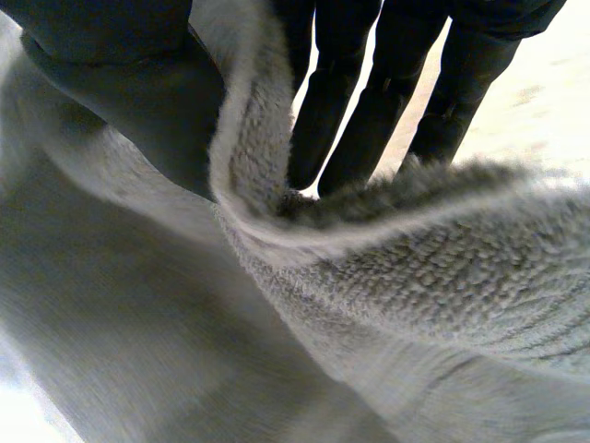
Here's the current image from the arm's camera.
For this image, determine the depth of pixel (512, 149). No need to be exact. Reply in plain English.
Pixel (512, 149) is at a depth of 53 centimeters.
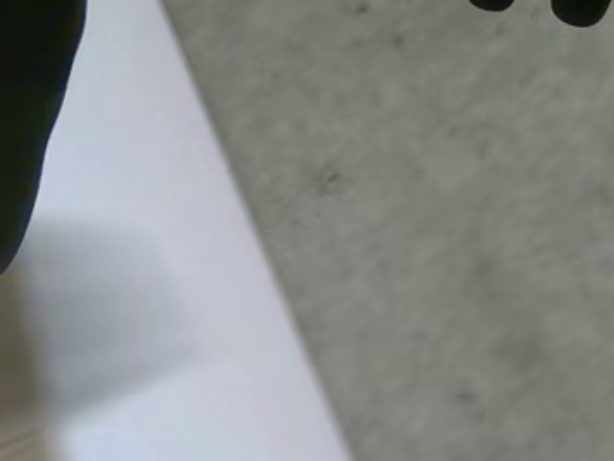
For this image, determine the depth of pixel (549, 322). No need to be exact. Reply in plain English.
Pixel (549, 322) is at a depth of 50 centimeters.
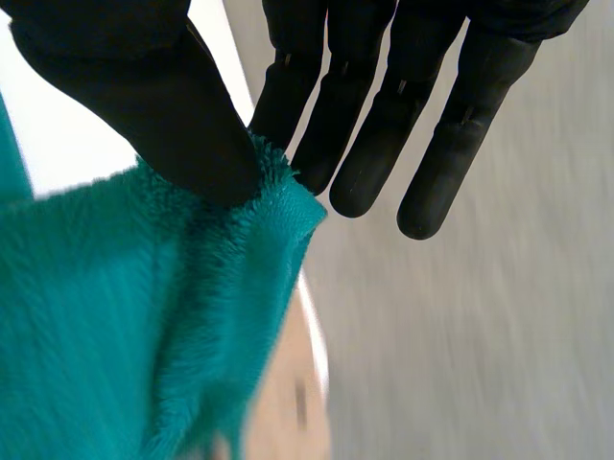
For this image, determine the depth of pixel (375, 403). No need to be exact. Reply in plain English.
Pixel (375, 403) is at a depth of 67 centimeters.
